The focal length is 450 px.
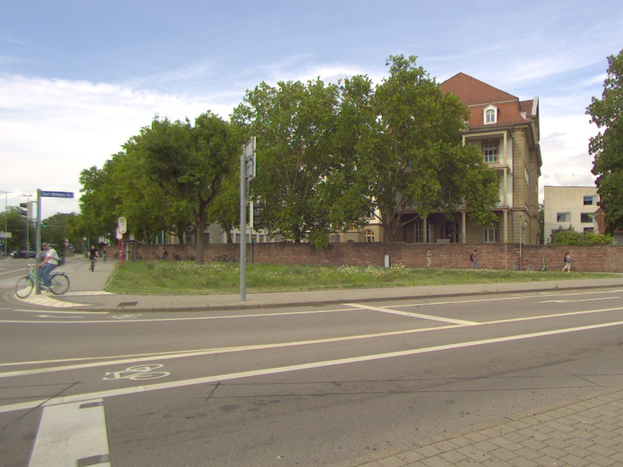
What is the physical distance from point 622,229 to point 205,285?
72.5 metres

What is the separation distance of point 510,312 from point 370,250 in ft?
107

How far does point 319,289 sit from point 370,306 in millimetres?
4305

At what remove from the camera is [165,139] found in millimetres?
29258

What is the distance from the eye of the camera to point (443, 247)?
40.2 metres

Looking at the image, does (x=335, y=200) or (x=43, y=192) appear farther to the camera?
(x=335, y=200)

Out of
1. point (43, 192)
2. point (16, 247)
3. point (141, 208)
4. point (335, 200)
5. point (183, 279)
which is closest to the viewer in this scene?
point (43, 192)

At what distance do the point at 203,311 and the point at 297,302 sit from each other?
10.7 ft

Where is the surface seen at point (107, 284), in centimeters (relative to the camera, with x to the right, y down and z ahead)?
(-749, 183, 1759)

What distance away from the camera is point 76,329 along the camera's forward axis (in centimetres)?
977

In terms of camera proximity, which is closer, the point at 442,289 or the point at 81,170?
the point at 442,289

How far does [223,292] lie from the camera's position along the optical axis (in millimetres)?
16289

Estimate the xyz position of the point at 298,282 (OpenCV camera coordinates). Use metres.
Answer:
(-0.50, 2.02, 19.45)

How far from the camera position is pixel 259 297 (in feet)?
48.7

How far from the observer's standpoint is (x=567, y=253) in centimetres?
3659

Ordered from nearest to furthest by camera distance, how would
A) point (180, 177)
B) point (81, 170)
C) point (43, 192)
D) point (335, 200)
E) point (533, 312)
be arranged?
1. point (533, 312)
2. point (43, 192)
3. point (180, 177)
4. point (335, 200)
5. point (81, 170)

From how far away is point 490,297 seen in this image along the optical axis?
51.4ft

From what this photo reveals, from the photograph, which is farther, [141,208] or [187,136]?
[141,208]

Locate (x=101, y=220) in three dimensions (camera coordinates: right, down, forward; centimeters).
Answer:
(-2916, -168, 6682)

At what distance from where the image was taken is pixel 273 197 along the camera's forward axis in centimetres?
5282

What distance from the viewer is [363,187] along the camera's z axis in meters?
43.7

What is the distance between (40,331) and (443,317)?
8.54 meters

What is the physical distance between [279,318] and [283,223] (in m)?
34.3
